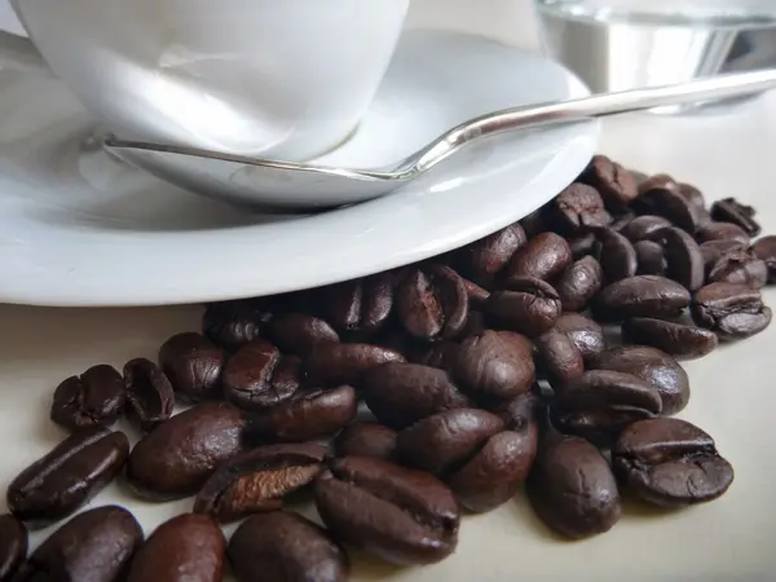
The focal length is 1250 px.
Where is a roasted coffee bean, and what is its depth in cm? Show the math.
Pixel: (388, 510)
Endpoints: (316, 481), (457, 537)
Apparent size = √((457 - 316)² + (537 - 481)²) = 152 px
True size ≈ 1.2 cm
Depth = focal length · true size / apparent size = 1250 · 1.2 / 152 = 9.9 cm
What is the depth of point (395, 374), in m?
0.111
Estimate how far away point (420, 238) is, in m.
0.114
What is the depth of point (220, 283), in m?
0.110
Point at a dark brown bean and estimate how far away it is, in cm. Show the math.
Pixel: (259, 480)
Endpoints: (194, 508), (327, 450)
Apparent size = √((327 - 194)² + (508 - 450)²) = 145 px
True size ≈ 1.2 cm
Depth = focal length · true size / apparent size = 1250 · 1.2 / 145 = 10.3 cm
